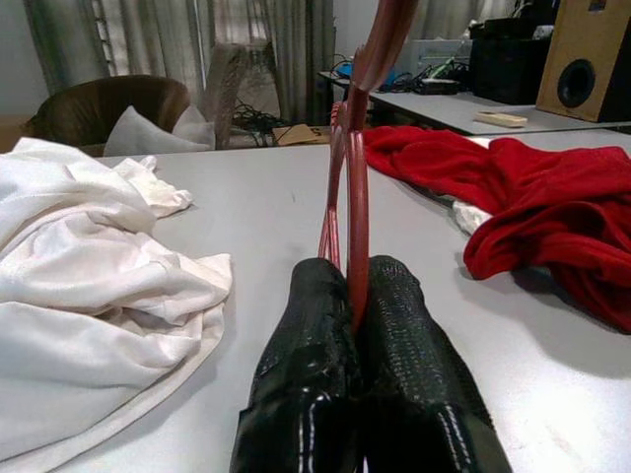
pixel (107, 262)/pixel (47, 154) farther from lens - pixel (47, 154)
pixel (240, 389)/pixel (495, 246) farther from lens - pixel (495, 246)
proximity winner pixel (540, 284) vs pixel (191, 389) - pixel (191, 389)
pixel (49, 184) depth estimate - 10.7 inches
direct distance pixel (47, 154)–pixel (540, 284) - 17.7 inches
